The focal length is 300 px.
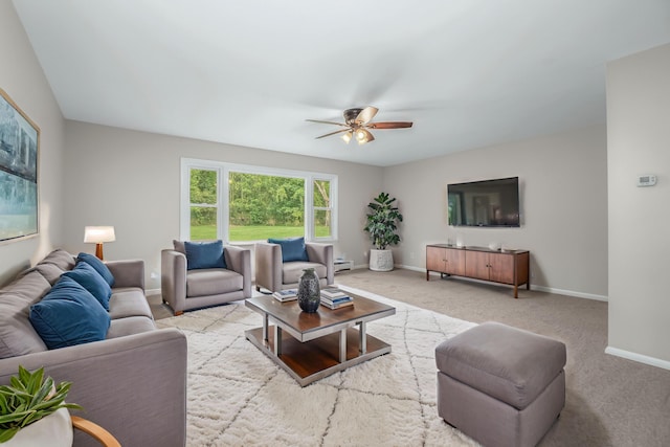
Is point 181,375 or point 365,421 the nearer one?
point 181,375

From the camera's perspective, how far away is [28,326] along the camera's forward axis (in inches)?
50.7

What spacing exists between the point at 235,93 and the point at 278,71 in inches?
27.9

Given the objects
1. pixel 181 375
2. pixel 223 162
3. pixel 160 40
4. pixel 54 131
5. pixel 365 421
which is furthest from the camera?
pixel 223 162

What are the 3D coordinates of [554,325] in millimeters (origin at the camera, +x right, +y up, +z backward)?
(2365, -1095, -3246)

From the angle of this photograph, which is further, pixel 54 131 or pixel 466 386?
pixel 54 131

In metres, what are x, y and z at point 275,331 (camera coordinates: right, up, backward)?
(-0.48, -0.88, -2.44)

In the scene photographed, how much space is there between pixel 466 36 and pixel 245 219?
441 centimetres

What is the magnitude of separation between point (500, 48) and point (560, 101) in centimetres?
159

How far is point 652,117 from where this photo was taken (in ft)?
7.72

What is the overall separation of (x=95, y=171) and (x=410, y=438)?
479cm

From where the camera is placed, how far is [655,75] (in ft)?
7.70

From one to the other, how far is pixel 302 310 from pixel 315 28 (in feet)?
6.84

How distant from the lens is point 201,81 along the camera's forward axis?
283 cm

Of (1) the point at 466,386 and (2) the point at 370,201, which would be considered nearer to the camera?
(1) the point at 466,386

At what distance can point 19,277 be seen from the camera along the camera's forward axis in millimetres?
1896

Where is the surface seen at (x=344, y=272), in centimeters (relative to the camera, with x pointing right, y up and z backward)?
(21, -102, -627)

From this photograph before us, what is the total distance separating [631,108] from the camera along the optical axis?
8.04 feet

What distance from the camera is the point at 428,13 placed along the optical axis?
6.23ft

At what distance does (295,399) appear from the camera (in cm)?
192

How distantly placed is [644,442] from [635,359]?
45.9 inches

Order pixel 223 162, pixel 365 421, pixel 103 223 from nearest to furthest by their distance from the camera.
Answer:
pixel 365 421
pixel 103 223
pixel 223 162

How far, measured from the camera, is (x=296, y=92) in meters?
3.07
